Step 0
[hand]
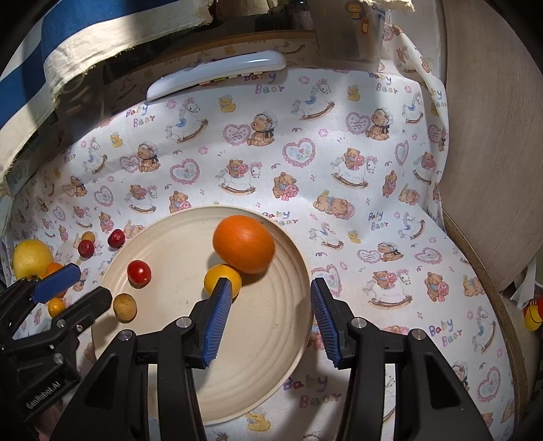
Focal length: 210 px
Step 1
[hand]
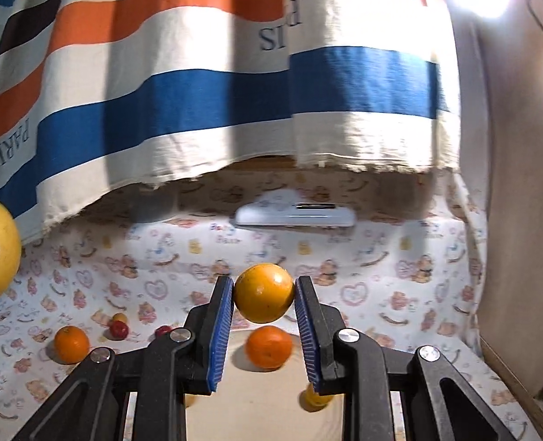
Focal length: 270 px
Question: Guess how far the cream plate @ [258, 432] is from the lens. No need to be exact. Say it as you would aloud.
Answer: Eighteen centimetres

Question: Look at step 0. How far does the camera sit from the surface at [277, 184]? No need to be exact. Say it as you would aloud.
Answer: Twenty-four centimetres

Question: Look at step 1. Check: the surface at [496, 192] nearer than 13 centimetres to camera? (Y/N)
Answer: N

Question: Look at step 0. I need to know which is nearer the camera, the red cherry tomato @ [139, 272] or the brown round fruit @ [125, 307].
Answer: The brown round fruit

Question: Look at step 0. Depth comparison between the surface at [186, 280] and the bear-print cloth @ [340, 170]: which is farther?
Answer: The bear-print cloth @ [340, 170]

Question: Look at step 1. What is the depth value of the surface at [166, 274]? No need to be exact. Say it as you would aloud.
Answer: Thirty-three centimetres

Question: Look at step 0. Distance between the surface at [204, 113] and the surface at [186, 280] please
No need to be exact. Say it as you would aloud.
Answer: Sixteen centimetres

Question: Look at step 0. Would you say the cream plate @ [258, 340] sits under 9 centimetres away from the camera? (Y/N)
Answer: N

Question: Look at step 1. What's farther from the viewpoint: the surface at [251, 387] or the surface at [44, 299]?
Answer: The surface at [44, 299]

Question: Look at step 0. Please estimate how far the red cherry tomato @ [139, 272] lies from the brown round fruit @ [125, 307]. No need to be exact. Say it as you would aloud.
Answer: Four centimetres

